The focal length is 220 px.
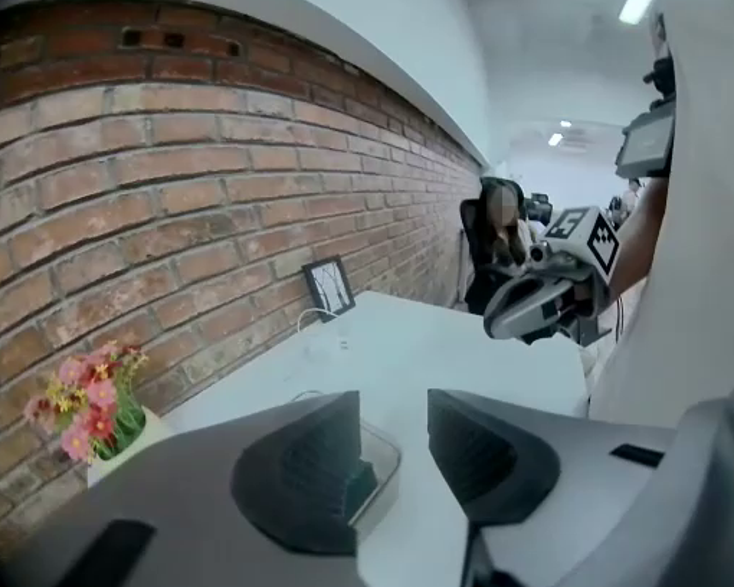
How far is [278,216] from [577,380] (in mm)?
670

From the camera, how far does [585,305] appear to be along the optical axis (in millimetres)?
175

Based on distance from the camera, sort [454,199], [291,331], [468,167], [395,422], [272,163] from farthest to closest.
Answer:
[468,167] → [454,199] → [291,331] → [272,163] → [395,422]

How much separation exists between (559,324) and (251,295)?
1.725 ft

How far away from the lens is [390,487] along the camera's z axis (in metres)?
0.202

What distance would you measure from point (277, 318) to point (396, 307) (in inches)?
11.97

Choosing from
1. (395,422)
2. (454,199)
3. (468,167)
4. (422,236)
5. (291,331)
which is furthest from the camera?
(468,167)

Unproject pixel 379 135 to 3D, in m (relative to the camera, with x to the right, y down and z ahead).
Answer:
(0.030, -0.554, 0.659)

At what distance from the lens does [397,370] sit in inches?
14.75

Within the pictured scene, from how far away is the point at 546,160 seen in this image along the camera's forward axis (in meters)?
2.565

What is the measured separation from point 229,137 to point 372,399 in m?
0.524

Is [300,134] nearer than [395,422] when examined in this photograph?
No

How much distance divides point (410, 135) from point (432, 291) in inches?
36.02

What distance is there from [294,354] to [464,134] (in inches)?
58.53

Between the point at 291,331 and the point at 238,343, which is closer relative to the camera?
the point at 238,343

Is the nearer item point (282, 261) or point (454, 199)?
point (282, 261)

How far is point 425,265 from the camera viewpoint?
1.186 meters

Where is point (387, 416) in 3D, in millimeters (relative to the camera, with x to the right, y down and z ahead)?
(27, 180, 293)

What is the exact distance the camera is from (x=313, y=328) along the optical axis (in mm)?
531

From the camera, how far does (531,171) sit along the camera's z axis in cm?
278.0

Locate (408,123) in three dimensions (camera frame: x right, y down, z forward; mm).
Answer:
(161, -752, 790)

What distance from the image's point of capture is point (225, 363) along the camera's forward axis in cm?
39.9

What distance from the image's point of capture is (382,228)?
2.547 ft
